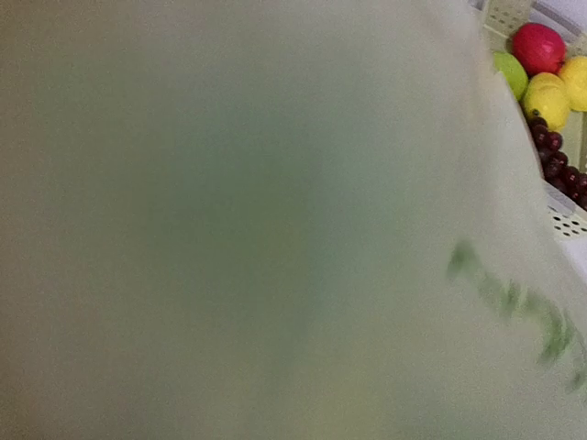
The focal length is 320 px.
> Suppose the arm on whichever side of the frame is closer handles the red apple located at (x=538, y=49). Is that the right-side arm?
Yes.
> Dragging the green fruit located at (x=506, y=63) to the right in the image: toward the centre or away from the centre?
Away from the centre.
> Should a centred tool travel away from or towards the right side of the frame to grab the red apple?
Towards.
